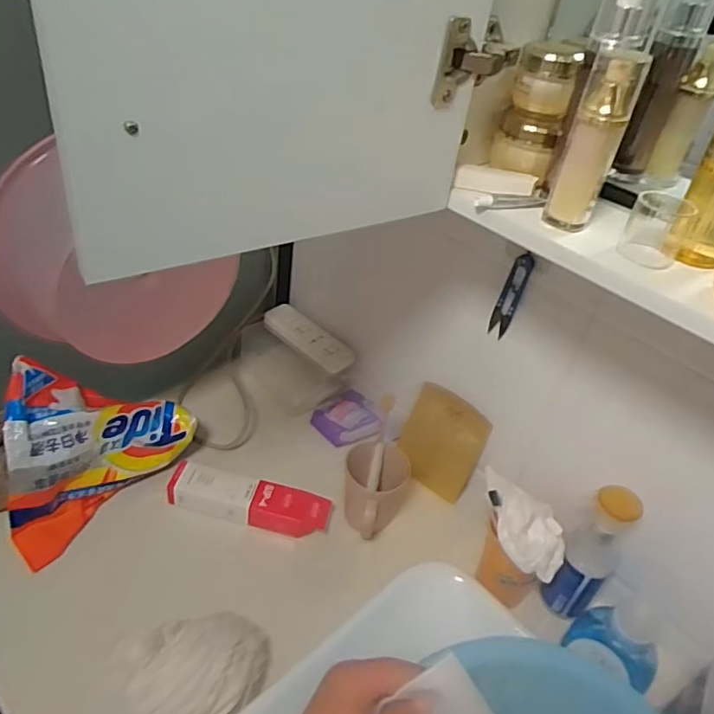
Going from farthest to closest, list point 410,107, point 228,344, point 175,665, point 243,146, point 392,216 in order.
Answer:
point 228,344, point 175,665, point 392,216, point 410,107, point 243,146

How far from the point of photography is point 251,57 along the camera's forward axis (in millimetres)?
365

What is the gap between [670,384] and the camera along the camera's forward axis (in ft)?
2.039

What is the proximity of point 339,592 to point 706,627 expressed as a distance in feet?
1.338

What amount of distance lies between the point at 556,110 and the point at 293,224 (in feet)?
0.865

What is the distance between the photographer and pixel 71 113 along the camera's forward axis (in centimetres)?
31.1

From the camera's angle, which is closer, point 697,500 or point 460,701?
point 460,701

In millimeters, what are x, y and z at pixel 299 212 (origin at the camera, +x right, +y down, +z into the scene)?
(-44, -111, 447)

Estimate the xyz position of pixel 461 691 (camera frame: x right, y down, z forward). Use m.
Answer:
(0.071, 0.228, 0.421)

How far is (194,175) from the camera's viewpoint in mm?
376

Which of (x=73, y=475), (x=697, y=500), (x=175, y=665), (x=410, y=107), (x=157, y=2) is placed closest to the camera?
(x=157, y=2)

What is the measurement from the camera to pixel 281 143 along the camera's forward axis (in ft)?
1.343

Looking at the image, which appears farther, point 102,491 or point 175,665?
point 102,491

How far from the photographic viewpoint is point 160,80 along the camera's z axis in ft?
1.105

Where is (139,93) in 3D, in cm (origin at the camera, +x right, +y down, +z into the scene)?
(-12.6, -15.3, 33.1)

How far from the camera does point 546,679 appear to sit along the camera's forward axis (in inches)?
22.88

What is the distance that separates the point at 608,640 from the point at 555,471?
0.189m

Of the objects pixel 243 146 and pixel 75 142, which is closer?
pixel 75 142

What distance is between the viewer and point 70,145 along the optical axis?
0.316 m

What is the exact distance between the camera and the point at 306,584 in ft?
2.560

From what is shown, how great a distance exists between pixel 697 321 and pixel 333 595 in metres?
0.553

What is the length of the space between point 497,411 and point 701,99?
415mm

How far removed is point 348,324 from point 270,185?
53.9 cm
